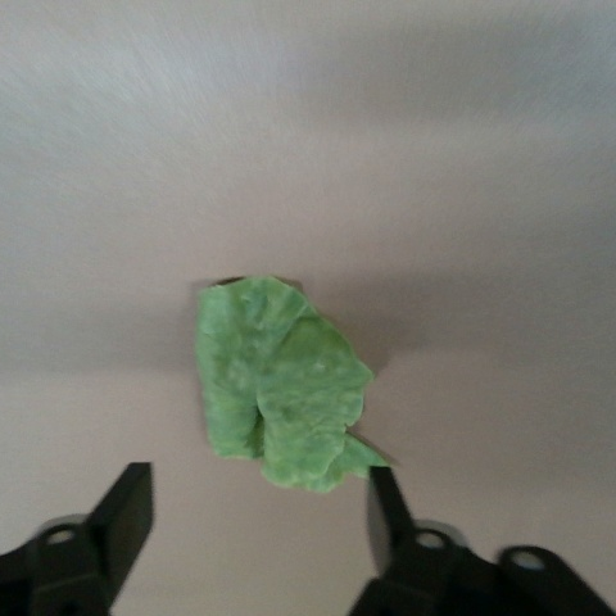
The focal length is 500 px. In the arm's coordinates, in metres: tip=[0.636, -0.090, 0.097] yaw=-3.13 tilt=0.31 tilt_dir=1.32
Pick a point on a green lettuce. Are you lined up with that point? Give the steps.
Green lettuce: pixel (282, 377)
Going straight down, the gripper lands at: (282, 383)
Gap right in the image ≈ 0.000 m
Gap up in the image ≈ 0.003 m
Image right, in the arm's axes = (cos(yaw), sin(yaw)) = (cos(-3.13), sin(-3.13)) = (-1.000, -0.012)
Image up, in the arm's axes = (-sin(yaw), cos(yaw)) = (0.012, -1.000)
Move = gap right · image right + gap up · image up = 0.000 · (-1.000, -0.012) + 0.003 · (0.012, -1.000) = (0.000, -0.003) m
New position = tip + move = (0.636, -0.090) + (0.000, -0.003) = (0.636, -0.093) m
Distance to move = √(0.000² + (-0.003)²) = 0.003 m
Lined up (within 0.02 m)? 0.003 < 0.02, so yes
